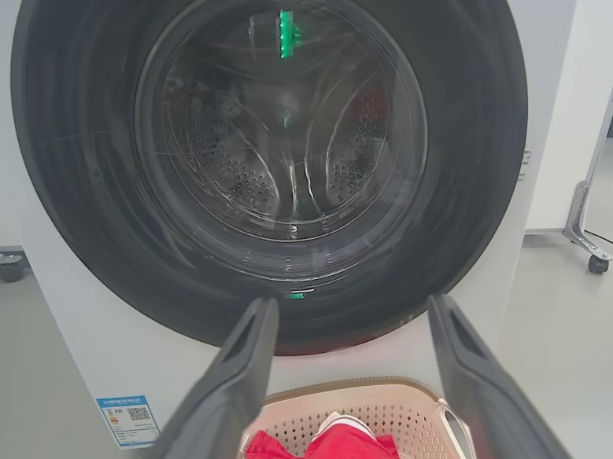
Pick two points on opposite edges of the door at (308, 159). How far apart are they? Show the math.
Physical size ~ 45.3 cm
Edges: (24, 159), (521, 159)
Size in pixels = 521 - 24 = 497 px
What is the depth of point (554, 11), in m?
0.352
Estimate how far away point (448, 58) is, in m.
0.336
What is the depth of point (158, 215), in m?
0.403
